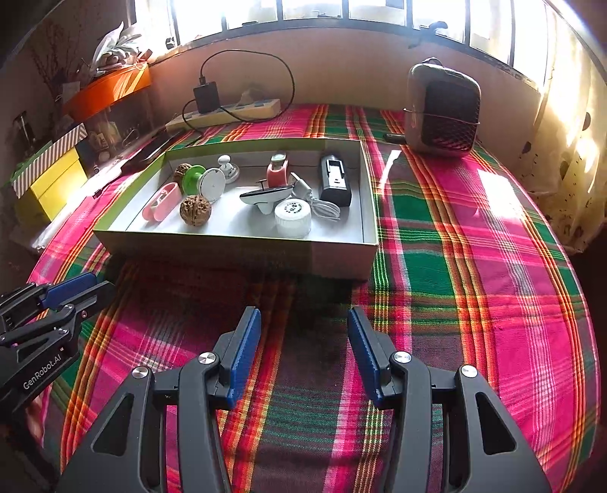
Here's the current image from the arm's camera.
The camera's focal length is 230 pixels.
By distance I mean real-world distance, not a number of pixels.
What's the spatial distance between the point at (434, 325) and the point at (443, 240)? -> Somewhere around 3.2 in.
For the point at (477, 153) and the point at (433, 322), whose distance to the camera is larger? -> The point at (477, 153).
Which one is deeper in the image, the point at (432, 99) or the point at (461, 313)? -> Farther: the point at (432, 99)
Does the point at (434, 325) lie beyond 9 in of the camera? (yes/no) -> no
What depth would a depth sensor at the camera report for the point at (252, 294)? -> I'd say 5.9 in.
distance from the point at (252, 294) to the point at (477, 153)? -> Around 17.2 in, point to point.
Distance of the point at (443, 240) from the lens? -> Roughly 6.7 in from the viewpoint.
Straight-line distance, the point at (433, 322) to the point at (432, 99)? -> 10.4 in
